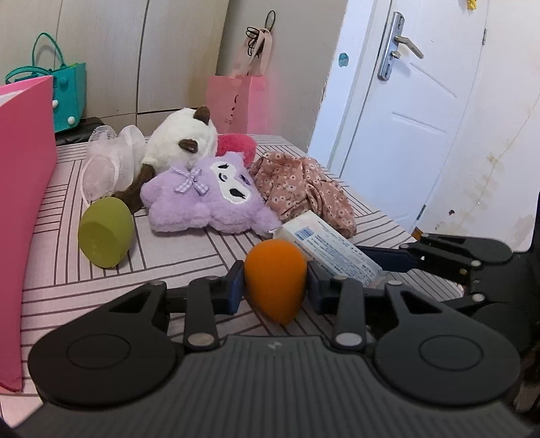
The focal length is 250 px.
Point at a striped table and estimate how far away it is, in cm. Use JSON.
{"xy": [169, 256], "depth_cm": 16.9}
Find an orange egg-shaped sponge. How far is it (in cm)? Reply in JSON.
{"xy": [275, 280], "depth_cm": 13.3}
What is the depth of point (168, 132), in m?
0.216
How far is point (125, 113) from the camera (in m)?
0.837
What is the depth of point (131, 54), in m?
0.710
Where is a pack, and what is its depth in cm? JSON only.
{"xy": [331, 249], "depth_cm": 17.5}
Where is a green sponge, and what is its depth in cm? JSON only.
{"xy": [105, 232], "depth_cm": 13.1}
